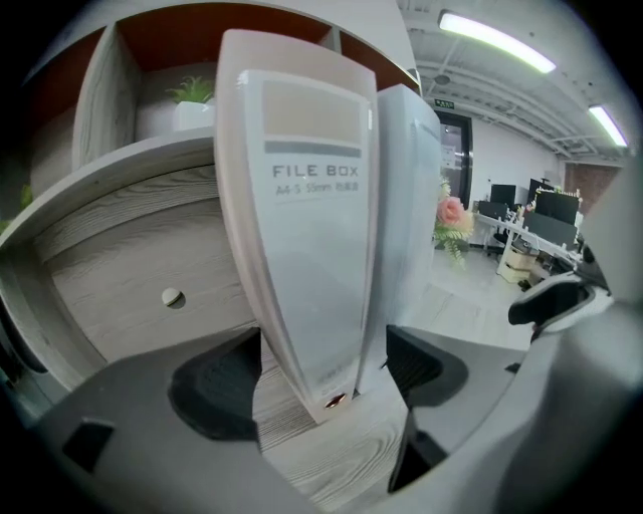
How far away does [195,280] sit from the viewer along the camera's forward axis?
9.15 inches

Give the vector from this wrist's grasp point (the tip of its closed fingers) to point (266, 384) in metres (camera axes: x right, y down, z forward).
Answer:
(-0.102, 0.157, 0.081)

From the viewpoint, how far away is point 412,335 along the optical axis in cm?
6.4

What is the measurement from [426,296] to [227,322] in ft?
1.661

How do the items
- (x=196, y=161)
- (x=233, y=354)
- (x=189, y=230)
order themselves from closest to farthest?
(x=233, y=354) → (x=196, y=161) → (x=189, y=230)

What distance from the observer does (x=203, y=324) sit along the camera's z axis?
0.852 feet

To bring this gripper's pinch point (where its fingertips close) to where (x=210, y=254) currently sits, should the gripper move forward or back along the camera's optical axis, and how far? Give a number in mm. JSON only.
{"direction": "forward", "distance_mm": 127}

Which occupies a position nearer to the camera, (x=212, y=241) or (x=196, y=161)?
(x=196, y=161)

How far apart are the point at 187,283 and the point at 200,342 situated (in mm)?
270

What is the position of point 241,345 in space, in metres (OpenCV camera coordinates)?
(-0.039, 0.042, 0.059)

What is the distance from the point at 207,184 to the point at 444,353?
0.312m

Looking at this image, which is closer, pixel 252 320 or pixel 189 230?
pixel 189 230

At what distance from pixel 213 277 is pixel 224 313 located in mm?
90

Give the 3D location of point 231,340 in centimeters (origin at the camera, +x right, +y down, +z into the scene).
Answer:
(-4.4, 4.0, 5.9)

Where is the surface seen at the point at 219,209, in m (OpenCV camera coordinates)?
(-0.180, -0.078, 0.223)

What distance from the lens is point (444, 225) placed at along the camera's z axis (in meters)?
0.185

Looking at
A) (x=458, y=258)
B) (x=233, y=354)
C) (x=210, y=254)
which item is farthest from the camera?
(x=210, y=254)

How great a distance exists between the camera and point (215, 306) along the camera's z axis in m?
0.268

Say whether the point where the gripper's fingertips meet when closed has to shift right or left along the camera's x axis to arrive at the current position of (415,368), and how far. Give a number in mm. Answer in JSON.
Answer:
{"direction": "right", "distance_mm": 34}

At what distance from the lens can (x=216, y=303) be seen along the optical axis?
267mm

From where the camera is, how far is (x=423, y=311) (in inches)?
12.50

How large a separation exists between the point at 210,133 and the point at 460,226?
327mm

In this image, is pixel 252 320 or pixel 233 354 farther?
pixel 252 320

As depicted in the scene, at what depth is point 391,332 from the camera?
0.077 meters

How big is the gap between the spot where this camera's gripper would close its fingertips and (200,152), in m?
0.227

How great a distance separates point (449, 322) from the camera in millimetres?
274

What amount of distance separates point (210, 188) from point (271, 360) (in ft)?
1.024
